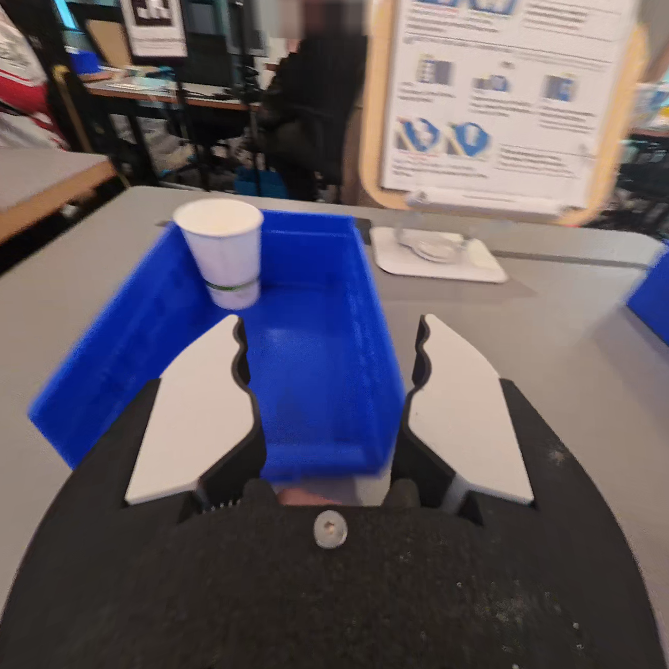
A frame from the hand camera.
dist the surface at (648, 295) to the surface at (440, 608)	61 cm
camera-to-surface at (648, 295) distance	42 cm
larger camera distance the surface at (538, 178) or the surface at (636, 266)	the surface at (636, 266)
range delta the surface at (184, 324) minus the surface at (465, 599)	28 cm
